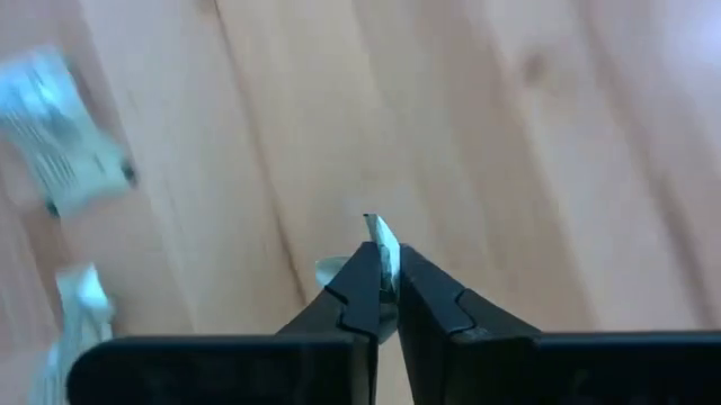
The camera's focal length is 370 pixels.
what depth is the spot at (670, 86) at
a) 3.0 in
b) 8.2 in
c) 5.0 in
c

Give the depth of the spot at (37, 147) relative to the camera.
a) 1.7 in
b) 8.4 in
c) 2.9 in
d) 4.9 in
d

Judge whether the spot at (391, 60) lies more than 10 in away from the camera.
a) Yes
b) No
b

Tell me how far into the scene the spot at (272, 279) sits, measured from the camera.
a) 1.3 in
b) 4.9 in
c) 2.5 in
b

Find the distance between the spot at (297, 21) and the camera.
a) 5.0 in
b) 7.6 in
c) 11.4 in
a

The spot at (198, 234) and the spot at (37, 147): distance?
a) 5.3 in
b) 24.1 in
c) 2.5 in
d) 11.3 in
c

